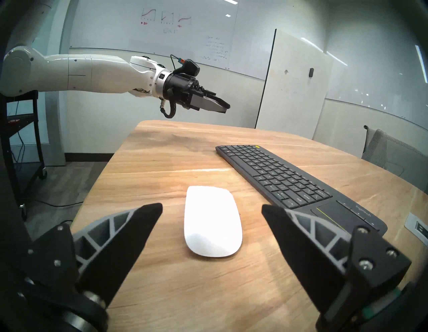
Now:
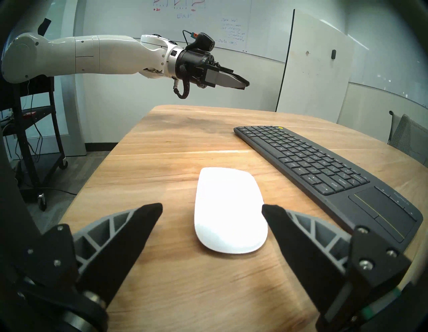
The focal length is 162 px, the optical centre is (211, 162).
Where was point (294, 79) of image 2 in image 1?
[272, 96]
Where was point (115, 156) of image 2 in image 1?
[107, 174]
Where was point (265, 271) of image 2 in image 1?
[239, 270]
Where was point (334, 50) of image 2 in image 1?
[311, 68]
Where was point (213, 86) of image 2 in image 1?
[198, 109]
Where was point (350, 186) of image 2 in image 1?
[313, 200]
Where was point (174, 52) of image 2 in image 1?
[162, 75]
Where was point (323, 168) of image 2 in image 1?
[291, 185]
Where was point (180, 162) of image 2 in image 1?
[168, 180]
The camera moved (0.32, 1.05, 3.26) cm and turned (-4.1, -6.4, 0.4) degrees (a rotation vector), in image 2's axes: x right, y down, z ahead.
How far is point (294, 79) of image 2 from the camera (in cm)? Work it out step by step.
In image 1: (272, 96)
Lens distortion: too large to triangulate
Depth ≈ 184.5 cm
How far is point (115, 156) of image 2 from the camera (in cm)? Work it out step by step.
In image 1: (107, 174)
Lens distortion: too large to triangulate
Depth ≈ 21.7 cm
